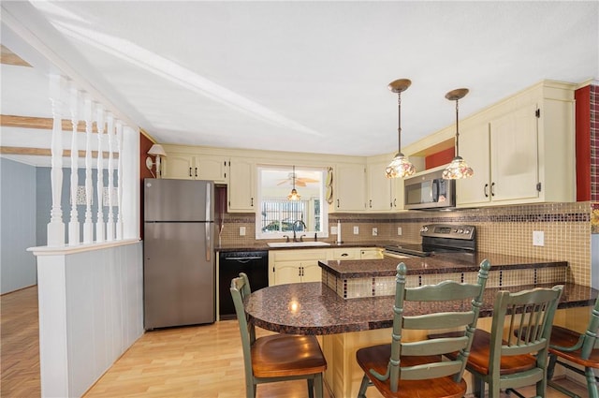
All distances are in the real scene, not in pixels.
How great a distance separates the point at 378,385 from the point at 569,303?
1383 millimetres

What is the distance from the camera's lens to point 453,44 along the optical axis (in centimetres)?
149

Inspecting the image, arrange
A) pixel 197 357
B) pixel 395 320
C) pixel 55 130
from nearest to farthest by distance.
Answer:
1. pixel 395 320
2. pixel 55 130
3. pixel 197 357

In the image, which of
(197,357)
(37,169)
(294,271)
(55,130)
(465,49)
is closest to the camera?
(465,49)

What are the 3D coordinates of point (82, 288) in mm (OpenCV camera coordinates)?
(-1595, 662, 1956)

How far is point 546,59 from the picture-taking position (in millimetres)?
1660

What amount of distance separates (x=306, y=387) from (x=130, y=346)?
1.86 m

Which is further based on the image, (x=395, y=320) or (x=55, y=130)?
(x=55, y=130)

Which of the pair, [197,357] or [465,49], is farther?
[197,357]

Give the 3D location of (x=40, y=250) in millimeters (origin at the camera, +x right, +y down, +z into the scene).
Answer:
(-1656, 329, 1700)

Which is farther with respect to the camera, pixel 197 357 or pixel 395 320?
pixel 197 357

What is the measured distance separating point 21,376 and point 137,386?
100cm

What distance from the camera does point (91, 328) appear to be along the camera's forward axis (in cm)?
204

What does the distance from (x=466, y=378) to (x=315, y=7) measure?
2.53m

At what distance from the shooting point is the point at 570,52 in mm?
1597

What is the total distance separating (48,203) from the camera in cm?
530

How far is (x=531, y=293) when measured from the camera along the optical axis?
4.16 feet

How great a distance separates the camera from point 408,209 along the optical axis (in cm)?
346

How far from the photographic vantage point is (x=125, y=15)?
1.29m

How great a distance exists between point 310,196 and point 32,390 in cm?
618

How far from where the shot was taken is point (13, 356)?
2461mm

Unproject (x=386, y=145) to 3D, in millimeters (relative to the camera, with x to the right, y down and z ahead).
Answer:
(1198, -738, 3676)

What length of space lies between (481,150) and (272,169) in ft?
8.83
